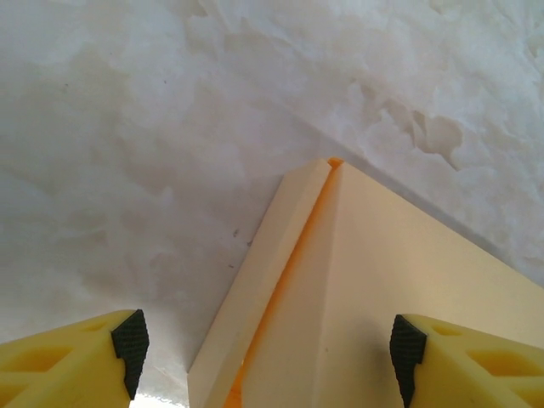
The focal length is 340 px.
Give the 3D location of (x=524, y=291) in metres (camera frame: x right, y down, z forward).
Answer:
(0.113, 0.037, 0.144)

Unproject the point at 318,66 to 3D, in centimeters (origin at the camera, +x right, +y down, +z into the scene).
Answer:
(2.6, -7.1, 16.9)

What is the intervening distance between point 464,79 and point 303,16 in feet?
0.366

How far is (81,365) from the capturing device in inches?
2.51

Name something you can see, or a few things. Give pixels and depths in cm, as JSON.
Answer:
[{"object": "box", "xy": [382, 290], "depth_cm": 10.2}]

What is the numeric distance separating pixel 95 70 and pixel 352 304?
0.130 metres

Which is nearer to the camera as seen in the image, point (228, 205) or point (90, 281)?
point (90, 281)

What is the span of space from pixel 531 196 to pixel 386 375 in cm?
20.3

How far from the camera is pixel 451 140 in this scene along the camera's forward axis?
0.651 ft

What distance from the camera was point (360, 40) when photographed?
0.178 metres

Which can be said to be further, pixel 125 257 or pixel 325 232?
pixel 125 257

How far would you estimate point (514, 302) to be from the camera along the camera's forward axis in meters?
0.136

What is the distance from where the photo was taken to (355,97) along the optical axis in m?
0.176

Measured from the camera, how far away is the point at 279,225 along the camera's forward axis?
126mm

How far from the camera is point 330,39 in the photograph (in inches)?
6.76

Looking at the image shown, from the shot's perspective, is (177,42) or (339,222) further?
(177,42)

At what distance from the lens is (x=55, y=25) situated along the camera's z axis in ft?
0.424

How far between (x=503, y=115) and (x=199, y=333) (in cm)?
22.7
